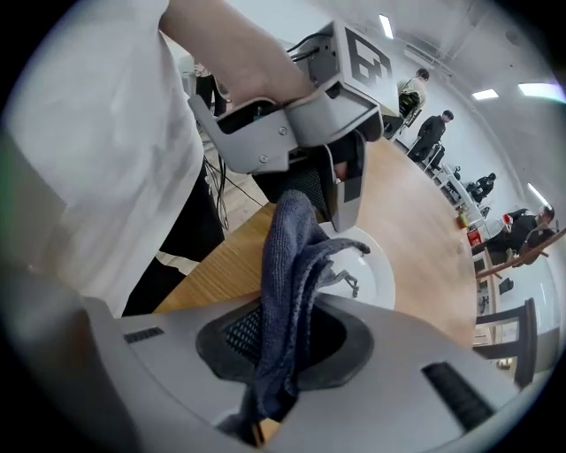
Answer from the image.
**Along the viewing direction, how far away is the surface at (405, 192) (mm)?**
~281 millimetres

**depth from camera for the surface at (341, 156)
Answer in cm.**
~9.6 centimetres

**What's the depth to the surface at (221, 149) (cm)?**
~7.4 centimetres

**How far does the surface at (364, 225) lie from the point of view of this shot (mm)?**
~191 millimetres

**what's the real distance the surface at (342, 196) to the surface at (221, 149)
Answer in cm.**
~10.1 centimetres

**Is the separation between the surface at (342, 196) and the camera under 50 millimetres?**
no

